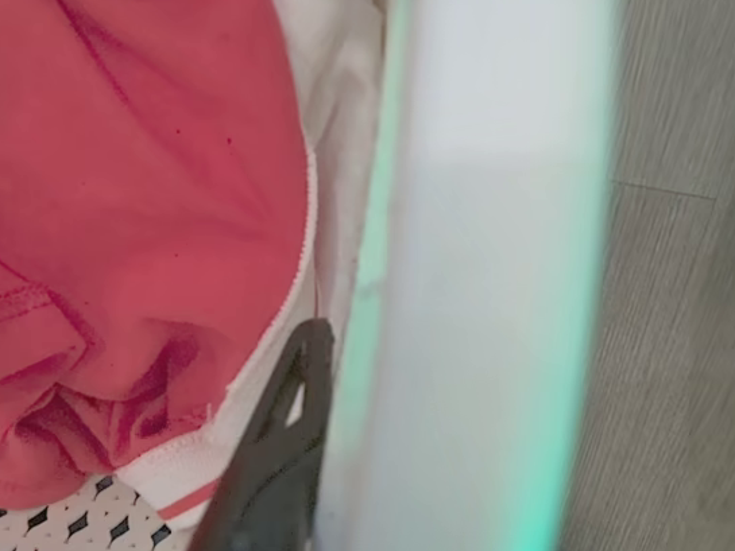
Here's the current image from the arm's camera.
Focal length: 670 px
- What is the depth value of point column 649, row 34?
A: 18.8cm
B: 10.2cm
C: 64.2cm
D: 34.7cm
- D
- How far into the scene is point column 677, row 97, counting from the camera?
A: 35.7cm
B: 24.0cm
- A
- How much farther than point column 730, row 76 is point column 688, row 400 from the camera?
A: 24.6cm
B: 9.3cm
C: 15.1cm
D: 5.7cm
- D
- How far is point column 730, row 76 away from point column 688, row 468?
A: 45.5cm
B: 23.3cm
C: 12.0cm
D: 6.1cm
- B
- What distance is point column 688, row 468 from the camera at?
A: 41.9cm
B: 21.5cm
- A
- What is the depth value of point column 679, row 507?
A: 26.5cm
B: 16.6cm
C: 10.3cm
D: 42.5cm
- D
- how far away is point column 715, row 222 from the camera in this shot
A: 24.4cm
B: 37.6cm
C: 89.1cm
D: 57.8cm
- B
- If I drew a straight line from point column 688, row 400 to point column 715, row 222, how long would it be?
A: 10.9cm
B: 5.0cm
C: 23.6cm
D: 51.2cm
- A
